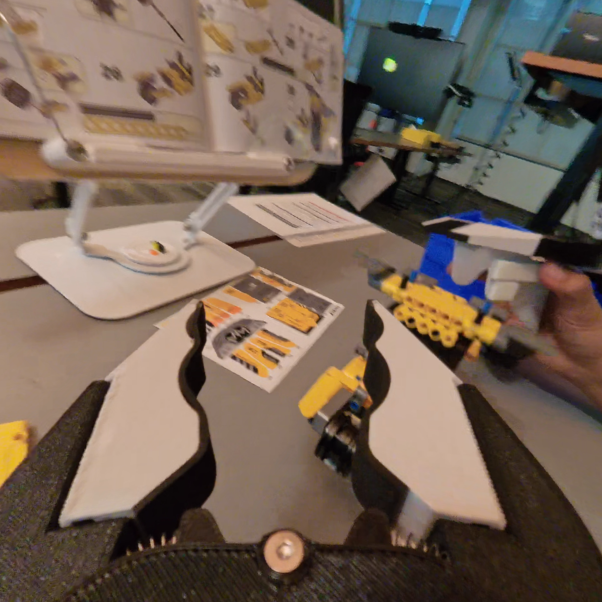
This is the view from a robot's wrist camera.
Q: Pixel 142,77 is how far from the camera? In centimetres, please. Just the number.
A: 25.5
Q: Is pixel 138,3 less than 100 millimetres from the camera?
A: Nope.
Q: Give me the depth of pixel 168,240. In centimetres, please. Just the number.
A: 44.9
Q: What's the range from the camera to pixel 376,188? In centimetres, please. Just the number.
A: 332.1
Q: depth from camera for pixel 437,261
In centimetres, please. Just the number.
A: 49.7
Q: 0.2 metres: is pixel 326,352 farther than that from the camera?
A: Yep.
